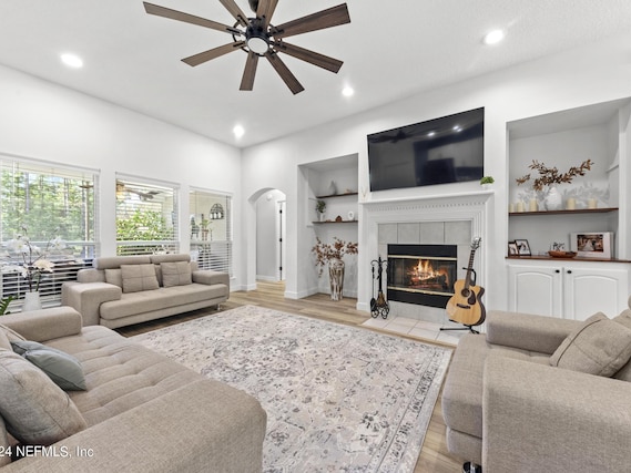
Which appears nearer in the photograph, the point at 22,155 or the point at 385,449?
the point at 385,449

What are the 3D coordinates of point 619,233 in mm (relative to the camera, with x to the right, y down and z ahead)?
(3096, -34, 2630)

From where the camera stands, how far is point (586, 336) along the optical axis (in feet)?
4.13

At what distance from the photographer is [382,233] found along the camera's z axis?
3.97 metres

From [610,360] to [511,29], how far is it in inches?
111

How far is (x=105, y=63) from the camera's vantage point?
311cm

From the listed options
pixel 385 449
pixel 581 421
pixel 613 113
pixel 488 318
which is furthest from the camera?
pixel 613 113

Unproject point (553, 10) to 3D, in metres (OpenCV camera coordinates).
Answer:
(2.01, -1.90, 2.19)

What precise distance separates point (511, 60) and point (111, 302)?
5204 mm

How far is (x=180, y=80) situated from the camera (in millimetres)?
3394

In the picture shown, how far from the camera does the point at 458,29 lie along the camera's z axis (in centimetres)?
243

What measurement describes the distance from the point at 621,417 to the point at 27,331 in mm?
2969

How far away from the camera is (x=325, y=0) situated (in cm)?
217

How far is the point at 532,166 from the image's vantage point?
3.22 m

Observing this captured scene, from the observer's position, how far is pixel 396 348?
8.82ft

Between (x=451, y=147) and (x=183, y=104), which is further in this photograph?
(x=183, y=104)

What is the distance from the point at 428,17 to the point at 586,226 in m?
2.87

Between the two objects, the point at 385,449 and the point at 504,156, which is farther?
the point at 504,156

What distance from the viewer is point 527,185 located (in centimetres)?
329

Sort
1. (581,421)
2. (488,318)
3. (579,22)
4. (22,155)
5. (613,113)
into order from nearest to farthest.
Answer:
(581,421)
(488,318)
(579,22)
(613,113)
(22,155)

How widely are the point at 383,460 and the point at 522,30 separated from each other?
3.57 meters

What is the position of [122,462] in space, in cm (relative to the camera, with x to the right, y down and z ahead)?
(-46, 55, 68)

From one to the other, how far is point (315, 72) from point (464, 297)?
3.06 metres
